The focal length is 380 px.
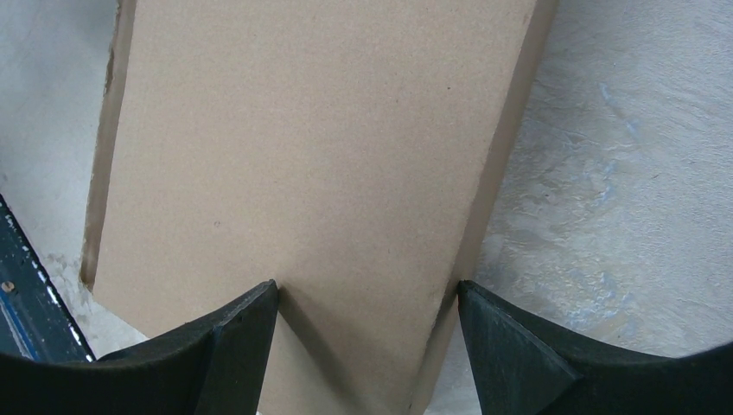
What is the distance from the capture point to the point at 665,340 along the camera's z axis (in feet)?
0.495

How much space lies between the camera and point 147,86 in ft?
0.579

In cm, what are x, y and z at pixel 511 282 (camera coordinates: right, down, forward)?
(6.4, 3.3, 17.5)

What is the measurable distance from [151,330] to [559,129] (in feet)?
0.702

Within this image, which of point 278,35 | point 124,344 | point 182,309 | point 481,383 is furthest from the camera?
point 124,344

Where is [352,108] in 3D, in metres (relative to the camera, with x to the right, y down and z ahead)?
(-0.007, -0.037, 0.134)

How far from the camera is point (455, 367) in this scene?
18.5 cm

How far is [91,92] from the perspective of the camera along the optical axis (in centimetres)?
29.7

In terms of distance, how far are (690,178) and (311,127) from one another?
0.149 meters

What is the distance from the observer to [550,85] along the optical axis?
0.540ft

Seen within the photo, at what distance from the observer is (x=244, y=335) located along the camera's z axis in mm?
108

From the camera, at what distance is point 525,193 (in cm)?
17.1

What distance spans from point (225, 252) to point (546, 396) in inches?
5.29

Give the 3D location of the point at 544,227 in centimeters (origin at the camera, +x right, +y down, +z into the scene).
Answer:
(7.7, 0.7, 16.8)

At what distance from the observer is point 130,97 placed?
7.16 inches

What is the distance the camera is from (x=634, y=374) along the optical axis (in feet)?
0.166

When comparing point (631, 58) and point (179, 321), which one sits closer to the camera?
point (631, 58)

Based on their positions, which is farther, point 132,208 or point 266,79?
point 132,208

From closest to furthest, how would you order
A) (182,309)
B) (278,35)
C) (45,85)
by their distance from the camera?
(278,35), (182,309), (45,85)

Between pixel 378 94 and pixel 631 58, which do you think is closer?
pixel 378 94

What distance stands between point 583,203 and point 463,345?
8.6 cm

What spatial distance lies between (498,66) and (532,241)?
88 mm

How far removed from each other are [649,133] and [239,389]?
17.7 centimetres
